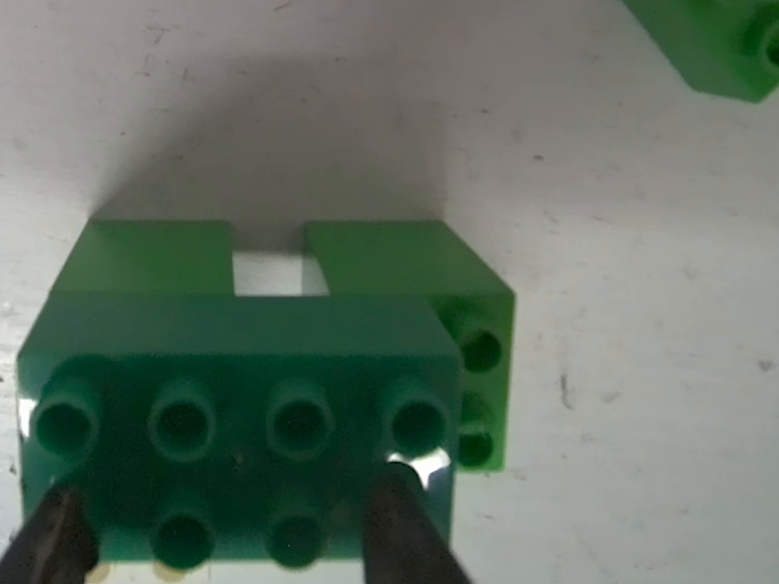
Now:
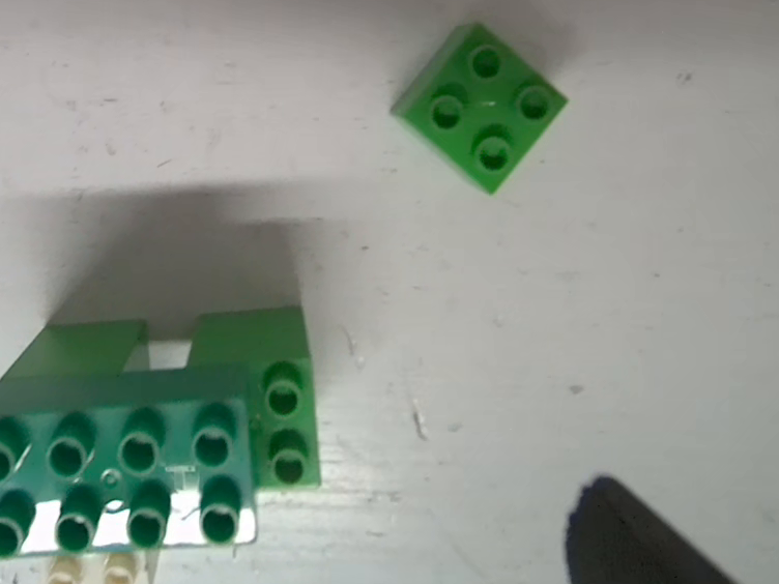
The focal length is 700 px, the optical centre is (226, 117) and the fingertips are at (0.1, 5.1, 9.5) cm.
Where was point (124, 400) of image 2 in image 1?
[280, 347]
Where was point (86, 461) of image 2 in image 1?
[215, 431]
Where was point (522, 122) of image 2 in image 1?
out of view
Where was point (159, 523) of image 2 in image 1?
[317, 529]
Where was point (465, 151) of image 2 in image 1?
[736, 37]
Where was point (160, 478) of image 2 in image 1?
[329, 465]
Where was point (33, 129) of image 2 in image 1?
out of view
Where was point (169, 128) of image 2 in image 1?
out of view
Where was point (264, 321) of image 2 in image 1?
[416, 242]
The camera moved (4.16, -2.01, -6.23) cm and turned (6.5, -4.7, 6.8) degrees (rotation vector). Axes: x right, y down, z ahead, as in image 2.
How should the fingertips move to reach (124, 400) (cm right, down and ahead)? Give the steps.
In image 1: (280, 347)
Lens distortion: small
Corrected for the turn = (280, 347) rotated by (-6.5, 4.7, -6.8) degrees = (375, 430)
Parallax in x = 375 - 124 = 251 px
Pixels from centre = 375 - 226 = 149 px
Depth = (focal length * move right - pixels from centre * move ahead) / parallax = (700 * 4.16 - 149 * (-6.23)) / 251 = (2912 - (-928.27)) / 251 = 3840.27 / 251 = 15.3 cm
Right of the camera ≈ -2.2 cm
Down from the camera ≈ 5.8 cm
Offset = (right, down, depth) - fingertips = (-2.2, 5.8, 15.3) - (0.1, 5.1, 9.5) = (-2.3, 0.7, 5.8) cm
Between the fingers? no
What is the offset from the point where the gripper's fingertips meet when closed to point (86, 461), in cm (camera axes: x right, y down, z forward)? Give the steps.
In image 1: (215, 431)
Lens distortion: small
Corrected for the turn = (215, 431) rotated by (-6.5, 4.7, -6.8) degrees = (318, 529)
Parallax in x = 318 - 86 = 232 px
Pixels from centre = 318 - 226 = 92 px
Depth = (focal length * move right - pixels from centre * move ahead) / parallax = (700 * 4.16 - 92 * (-6.23)) / 232 = (2912 - (-573.16)) / 232 = 3485.16 / 232 = 15.0 cm
Right of the camera ≈ -3.0 cm
Down from the camera ≈ 6.9 cm
Offset = (right, down, depth) - fingertips = (-3.0, 6.9, 15.0) - (0.1, 5.1, 9.5) = (-3.1, 1.8, 5.5) cm
Between the fingers? no
